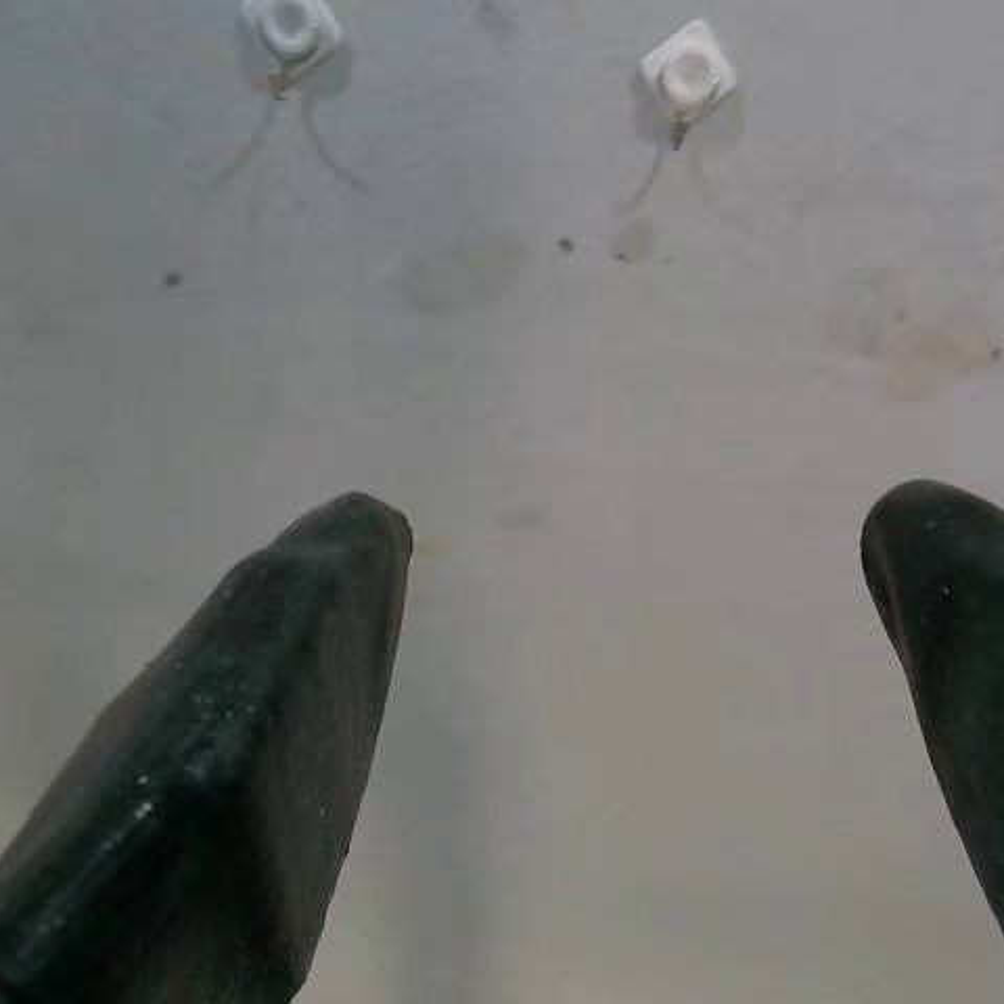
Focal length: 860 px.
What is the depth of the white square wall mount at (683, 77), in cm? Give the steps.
True size ≈ 4.2 cm
Edge pixels: (658, 95), (724, 51)
Apparent size = √((724 − 658)² + (95 − 51)²) = 79 px
Distance from the camera = focal length × true size / apparent size = 860 × 4.2 / 79 = 45.7 cm
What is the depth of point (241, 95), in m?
0.466
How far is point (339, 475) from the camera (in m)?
0.557
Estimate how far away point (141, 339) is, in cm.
52.0
